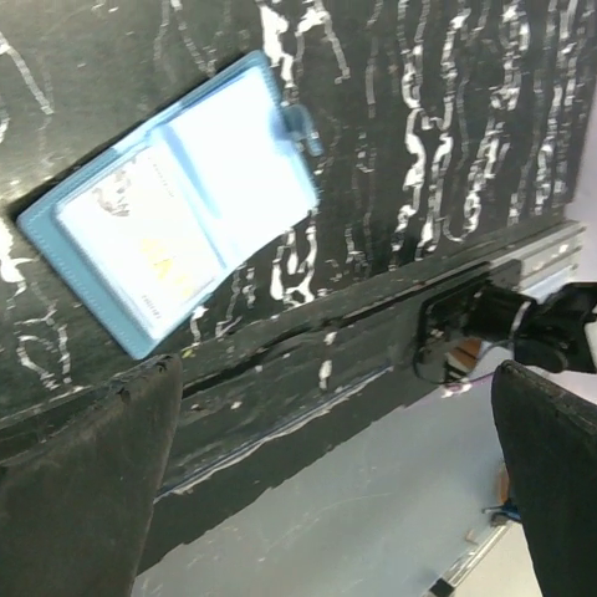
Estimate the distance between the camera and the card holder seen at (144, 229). About 27.8 cm.
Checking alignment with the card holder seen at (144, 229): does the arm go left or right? From what I can see, left.
